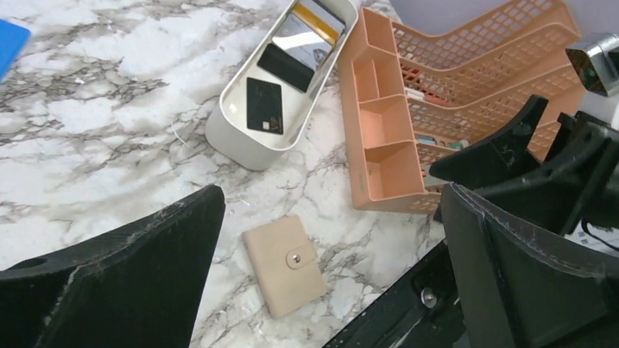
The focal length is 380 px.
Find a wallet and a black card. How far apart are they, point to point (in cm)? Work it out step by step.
Wallet: pixel (281, 252), depth ≈ 44.8 cm
Black card: pixel (263, 91), depth ≈ 54.7 cm
Offset in the image plane ≈ 21.2 cm
Depth offset = 54.7 - 44.8 = 9.9 cm
Total distance = √(offset in the image plane² + depth offset²) = √(21.2² + 9.9²) = 23.4 cm
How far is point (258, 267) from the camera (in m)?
0.429
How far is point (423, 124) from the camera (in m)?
0.691
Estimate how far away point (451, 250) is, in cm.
13.8
